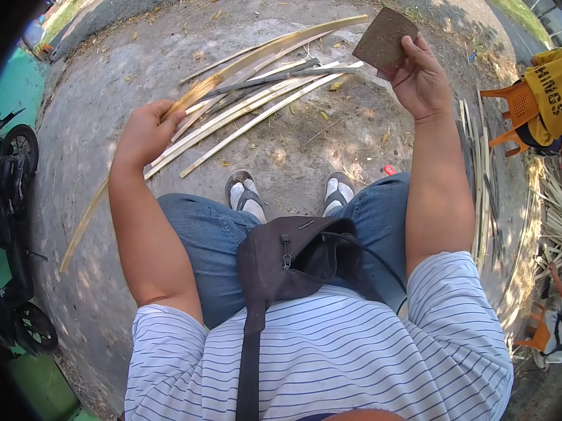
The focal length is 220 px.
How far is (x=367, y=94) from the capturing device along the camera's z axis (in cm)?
71.7

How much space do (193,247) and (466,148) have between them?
3.476ft

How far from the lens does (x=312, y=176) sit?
2.343 ft

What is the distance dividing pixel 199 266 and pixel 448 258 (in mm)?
369

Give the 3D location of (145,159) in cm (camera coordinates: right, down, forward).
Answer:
(-17.2, -6.4, 22.8)

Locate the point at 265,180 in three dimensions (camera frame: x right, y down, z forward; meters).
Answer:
(-0.050, -0.098, 0.704)

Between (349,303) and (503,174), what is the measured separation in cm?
117.1

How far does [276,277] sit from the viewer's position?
0.869 ft

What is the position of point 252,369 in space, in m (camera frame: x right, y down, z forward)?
(-0.032, 0.153, 0.166)

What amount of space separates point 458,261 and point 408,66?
0.29m

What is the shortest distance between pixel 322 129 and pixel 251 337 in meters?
0.69

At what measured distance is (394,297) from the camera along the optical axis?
0.34m

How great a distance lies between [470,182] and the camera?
67.8 centimetres

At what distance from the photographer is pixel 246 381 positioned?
156 mm

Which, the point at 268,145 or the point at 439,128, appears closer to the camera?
the point at 439,128

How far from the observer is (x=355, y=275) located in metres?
0.33

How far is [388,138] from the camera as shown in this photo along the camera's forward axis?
0.71 metres

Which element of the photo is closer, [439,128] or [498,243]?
[439,128]

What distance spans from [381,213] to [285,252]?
17.3 cm

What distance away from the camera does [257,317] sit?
0.719ft
